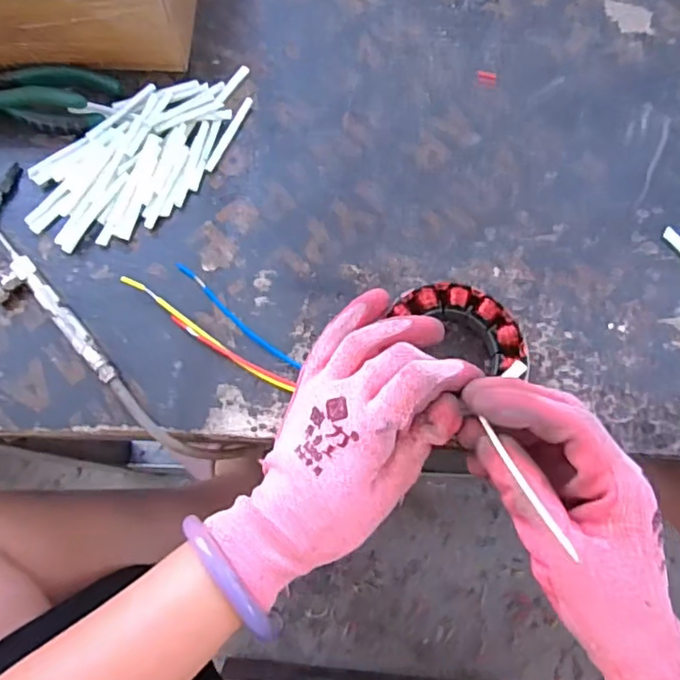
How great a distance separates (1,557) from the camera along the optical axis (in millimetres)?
407

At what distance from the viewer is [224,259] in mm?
394

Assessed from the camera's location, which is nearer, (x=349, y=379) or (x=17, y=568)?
(x=349, y=379)

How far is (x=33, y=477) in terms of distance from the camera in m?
0.903

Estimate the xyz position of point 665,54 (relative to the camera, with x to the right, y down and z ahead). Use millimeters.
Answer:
(245, -218, 438)

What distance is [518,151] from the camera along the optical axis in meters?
0.417

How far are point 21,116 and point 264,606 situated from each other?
357mm

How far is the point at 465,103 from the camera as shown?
0.427 m

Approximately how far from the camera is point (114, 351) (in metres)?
0.376

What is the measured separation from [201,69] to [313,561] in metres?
0.351

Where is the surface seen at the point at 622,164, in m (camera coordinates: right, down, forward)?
(0.197, -0.126, 0.413)

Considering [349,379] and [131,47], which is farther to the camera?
[131,47]

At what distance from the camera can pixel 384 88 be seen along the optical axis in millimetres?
430

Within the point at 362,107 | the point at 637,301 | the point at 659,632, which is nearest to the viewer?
the point at 659,632

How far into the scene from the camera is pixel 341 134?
42.0 cm

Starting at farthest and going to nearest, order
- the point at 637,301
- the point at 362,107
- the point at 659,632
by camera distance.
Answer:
the point at 362,107 > the point at 637,301 > the point at 659,632

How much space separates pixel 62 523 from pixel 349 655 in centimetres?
52.9

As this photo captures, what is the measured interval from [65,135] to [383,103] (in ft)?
0.755

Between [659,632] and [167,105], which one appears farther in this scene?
[167,105]

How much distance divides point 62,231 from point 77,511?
0.217 metres

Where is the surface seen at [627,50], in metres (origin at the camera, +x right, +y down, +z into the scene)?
(0.217, -0.222, 0.438)

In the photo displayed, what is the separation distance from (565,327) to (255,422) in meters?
0.199

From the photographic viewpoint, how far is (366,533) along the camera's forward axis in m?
0.317
